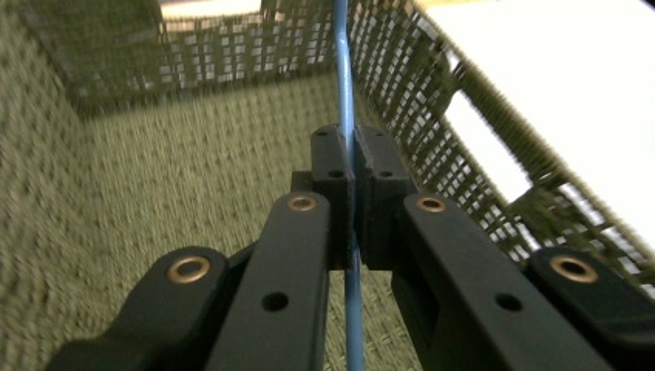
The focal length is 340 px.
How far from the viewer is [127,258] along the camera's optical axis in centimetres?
22.3

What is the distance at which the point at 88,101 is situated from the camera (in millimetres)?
274

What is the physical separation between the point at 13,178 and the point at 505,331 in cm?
23.2

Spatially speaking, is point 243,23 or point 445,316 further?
point 243,23

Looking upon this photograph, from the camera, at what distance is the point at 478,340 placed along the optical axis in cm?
5.1

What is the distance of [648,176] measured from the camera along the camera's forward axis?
348mm

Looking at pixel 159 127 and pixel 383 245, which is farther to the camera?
pixel 159 127

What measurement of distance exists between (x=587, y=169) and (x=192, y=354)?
40.8 cm

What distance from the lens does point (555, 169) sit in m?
0.189

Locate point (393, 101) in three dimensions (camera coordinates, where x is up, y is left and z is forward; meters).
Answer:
(0.076, -0.059, 0.303)

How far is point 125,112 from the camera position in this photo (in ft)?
0.906

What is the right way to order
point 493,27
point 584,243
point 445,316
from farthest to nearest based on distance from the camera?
point 493,27 → point 584,243 → point 445,316

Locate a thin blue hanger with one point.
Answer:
(345, 93)

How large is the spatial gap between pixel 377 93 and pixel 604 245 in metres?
0.210

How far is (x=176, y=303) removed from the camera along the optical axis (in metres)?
0.055

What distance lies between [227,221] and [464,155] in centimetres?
18.1

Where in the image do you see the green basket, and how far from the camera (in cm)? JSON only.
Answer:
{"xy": [139, 192], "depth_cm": 24.5}

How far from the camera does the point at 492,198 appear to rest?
23.5cm

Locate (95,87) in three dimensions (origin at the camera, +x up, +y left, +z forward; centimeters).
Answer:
(8.1, 19.0, 27.2)
